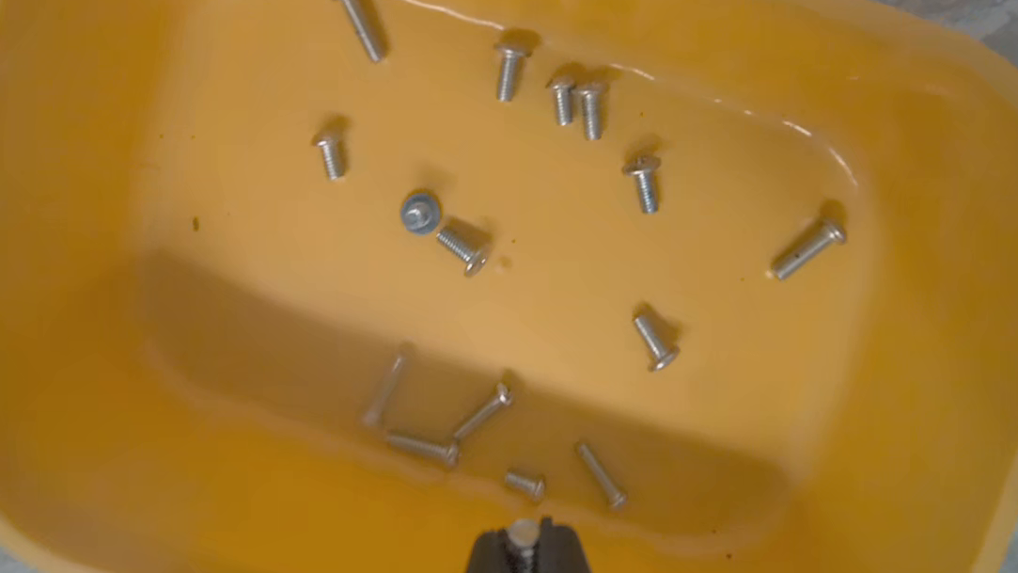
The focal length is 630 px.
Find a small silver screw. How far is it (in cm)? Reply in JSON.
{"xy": [827, 235], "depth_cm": 19.8}
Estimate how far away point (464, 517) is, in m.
0.200
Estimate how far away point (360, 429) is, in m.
0.207
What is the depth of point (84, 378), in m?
0.182
